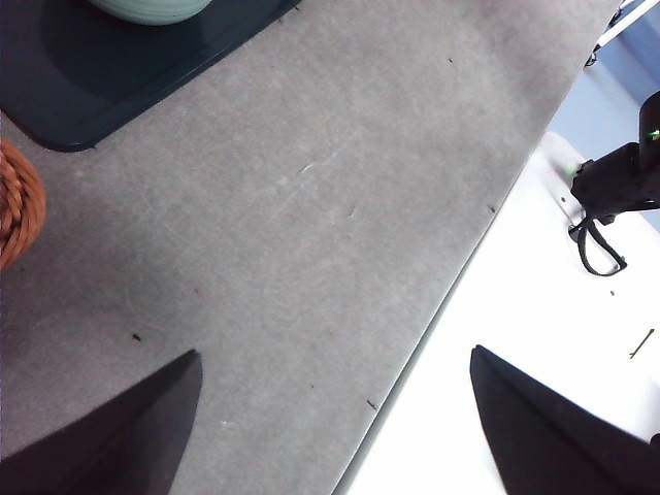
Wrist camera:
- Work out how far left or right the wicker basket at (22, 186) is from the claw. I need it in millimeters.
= left by 147
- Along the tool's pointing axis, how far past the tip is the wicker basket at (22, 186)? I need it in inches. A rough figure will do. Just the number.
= 4
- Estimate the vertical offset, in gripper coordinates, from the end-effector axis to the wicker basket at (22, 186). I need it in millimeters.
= up by 22
